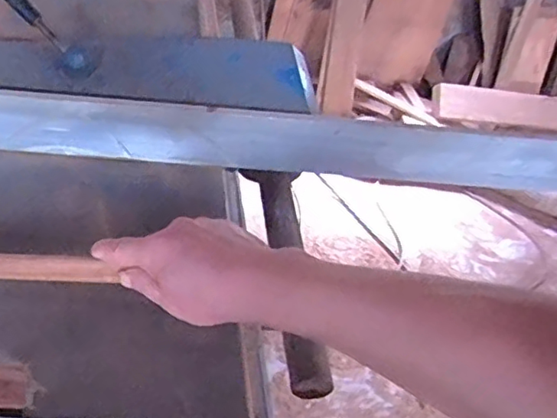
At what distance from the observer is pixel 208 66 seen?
2.355 feet

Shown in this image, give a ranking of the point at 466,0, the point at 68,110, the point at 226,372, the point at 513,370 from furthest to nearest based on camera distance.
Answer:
1. the point at 466,0
2. the point at 68,110
3. the point at 226,372
4. the point at 513,370

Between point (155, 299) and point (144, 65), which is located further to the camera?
point (144, 65)

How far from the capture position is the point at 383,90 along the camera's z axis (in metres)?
2.248

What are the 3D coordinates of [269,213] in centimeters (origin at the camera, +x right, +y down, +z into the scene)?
(-1.5, 0.5, 68.9)

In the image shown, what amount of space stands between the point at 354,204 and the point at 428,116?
23.32 inches

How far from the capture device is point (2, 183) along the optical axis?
0.570m

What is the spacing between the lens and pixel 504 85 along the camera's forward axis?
2.539 meters

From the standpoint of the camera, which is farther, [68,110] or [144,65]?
[144,65]

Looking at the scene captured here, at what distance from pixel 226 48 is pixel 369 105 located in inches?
61.01

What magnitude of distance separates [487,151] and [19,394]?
0.574 meters

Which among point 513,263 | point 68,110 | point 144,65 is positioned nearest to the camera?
point 68,110

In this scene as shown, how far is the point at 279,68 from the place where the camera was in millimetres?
734

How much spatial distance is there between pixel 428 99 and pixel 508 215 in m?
0.543

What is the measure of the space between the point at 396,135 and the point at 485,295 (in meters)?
0.334

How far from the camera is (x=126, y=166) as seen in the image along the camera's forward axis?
0.632m

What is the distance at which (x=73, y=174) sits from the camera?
1.992 ft

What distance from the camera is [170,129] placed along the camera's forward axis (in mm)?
617

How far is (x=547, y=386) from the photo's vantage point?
0.324 m

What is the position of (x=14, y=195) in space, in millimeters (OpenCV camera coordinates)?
(-286, -14, 567)

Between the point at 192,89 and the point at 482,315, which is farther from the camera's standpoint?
the point at 192,89

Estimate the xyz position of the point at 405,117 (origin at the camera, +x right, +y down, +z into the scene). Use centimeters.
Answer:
(46.1, -35.4, 228.7)

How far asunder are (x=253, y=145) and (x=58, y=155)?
22.6 centimetres
